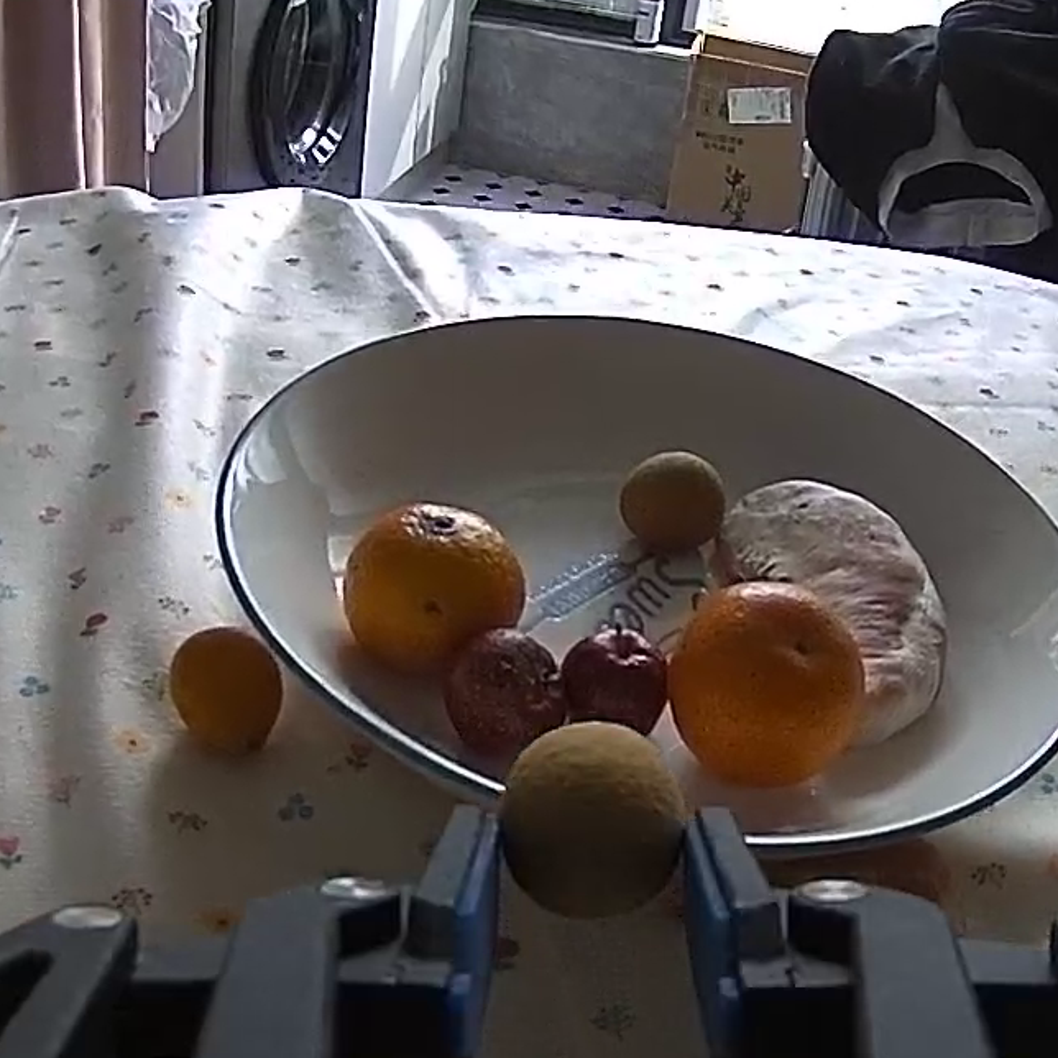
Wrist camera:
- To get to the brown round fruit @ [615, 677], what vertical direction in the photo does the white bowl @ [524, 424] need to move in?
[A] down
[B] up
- A
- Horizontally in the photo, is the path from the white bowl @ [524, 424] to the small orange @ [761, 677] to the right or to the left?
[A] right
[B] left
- A
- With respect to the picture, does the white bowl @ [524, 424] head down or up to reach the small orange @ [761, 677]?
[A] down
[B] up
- A
